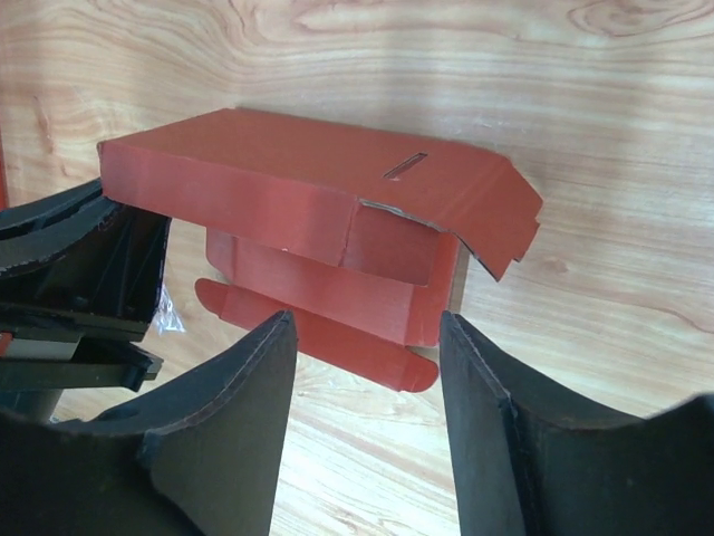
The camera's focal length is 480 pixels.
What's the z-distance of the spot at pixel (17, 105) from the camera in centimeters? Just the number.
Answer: 36.6
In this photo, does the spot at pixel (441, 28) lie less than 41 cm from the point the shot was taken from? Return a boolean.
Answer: true
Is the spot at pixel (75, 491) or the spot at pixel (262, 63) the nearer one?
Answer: spot at pixel (75, 491)
